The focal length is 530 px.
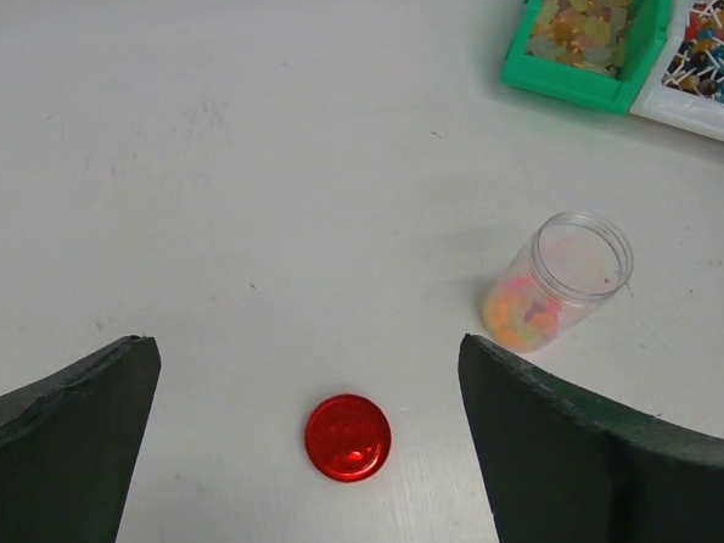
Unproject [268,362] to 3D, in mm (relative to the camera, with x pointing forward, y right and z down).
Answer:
(426, -77, 74)

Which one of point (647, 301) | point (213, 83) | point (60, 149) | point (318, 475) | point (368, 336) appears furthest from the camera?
point (213, 83)

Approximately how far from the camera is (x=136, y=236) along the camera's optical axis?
467mm

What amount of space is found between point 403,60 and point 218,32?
0.210 metres

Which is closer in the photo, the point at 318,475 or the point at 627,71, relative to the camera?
the point at 318,475

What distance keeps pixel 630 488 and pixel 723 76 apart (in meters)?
0.600

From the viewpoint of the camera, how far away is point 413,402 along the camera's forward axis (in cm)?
42.0

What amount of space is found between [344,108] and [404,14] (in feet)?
0.506

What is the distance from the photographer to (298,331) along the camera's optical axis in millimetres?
439

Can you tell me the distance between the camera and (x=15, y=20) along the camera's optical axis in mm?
581

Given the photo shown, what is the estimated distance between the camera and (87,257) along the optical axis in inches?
17.92

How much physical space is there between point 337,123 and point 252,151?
9.1 centimetres

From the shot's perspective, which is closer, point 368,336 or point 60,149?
point 368,336

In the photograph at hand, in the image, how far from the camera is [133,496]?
37.6cm

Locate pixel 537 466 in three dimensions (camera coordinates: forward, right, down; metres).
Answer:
(0.100, 0.032, 0.036)

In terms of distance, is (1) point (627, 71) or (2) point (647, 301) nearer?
(2) point (647, 301)

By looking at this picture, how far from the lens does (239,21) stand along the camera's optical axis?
591 mm

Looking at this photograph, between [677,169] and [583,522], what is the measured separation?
0.536 m

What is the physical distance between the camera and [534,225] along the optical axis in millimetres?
496

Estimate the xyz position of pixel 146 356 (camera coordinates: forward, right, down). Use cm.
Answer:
(13.8, -5.9, 2.3)

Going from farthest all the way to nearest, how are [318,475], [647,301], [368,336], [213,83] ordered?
[213,83], [647,301], [368,336], [318,475]

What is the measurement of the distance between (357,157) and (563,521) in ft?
1.496

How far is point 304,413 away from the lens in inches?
16.18
